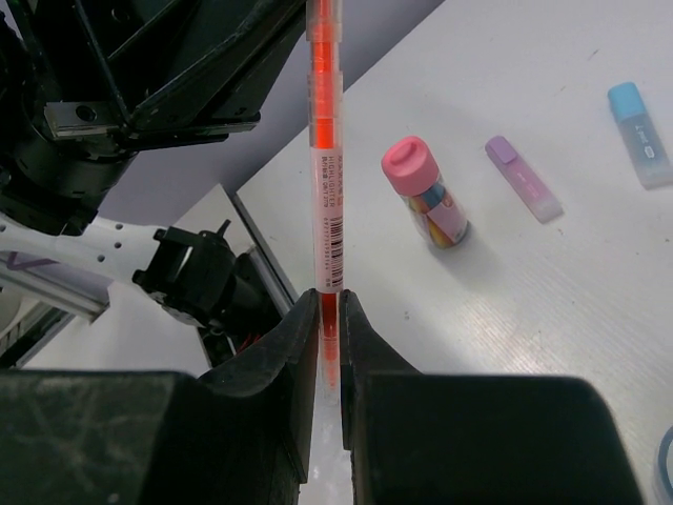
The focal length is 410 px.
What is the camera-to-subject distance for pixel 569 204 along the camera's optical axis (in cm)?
37.9

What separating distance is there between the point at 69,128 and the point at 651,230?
1.294 feet

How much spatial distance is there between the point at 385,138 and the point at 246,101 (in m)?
0.430

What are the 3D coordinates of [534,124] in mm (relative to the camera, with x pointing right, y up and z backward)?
(205, 136, -444)

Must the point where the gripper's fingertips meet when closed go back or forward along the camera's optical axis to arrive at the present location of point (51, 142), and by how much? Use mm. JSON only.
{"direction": "forward", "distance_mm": 46}

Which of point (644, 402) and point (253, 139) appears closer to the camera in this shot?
point (644, 402)

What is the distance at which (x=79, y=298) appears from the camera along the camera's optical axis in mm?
668

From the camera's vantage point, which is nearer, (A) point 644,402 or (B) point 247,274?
(A) point 644,402

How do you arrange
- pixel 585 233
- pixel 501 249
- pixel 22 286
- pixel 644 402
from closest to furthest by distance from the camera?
1. pixel 644 402
2. pixel 585 233
3. pixel 501 249
4. pixel 22 286

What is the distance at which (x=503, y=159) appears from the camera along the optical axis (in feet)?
1.388

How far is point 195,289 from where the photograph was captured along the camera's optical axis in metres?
0.393

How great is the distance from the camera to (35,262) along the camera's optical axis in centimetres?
60.7

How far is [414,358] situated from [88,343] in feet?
1.843

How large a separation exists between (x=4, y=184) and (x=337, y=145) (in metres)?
0.216

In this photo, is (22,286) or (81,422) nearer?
(81,422)

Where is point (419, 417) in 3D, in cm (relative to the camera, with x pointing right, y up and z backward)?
(0.6, -1.3, -3.2)

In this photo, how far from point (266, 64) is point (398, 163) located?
0.709 ft

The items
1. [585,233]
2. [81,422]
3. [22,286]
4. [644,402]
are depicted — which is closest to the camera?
[81,422]

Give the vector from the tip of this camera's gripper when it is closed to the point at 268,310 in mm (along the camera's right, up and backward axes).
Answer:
(-84, -52, -336)

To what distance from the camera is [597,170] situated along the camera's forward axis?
0.381m

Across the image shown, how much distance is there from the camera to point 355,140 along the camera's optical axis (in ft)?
1.930

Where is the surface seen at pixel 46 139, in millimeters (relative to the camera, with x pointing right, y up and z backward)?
(-143, 53, -196)

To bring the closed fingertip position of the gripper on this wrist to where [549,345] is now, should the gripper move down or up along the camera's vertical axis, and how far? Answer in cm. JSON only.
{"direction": "down", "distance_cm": 5.7}

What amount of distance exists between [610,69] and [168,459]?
537mm

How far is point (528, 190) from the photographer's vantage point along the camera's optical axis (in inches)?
15.52

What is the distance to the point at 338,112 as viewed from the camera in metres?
0.116

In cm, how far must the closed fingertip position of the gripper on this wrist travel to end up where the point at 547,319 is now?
25.9
